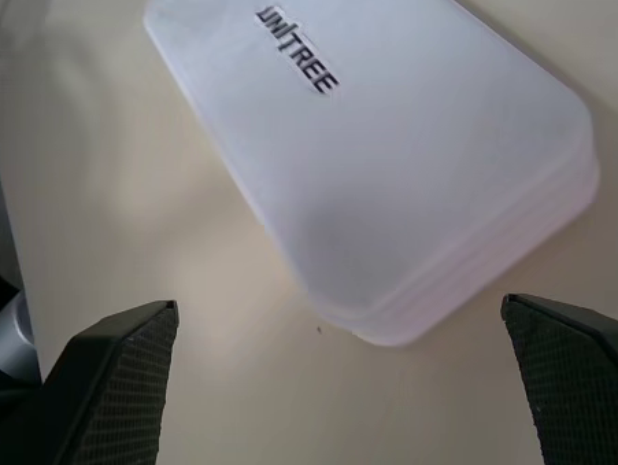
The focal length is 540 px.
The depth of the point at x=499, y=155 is 12 cm.
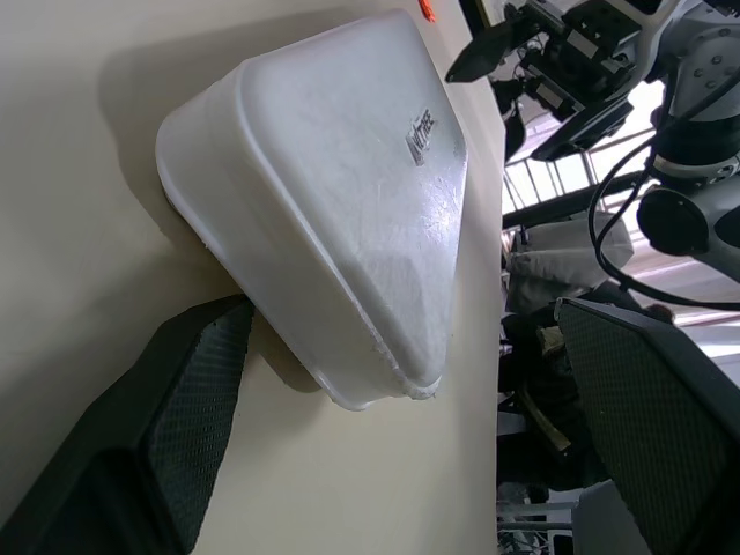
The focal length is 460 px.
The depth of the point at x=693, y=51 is 28 cm.
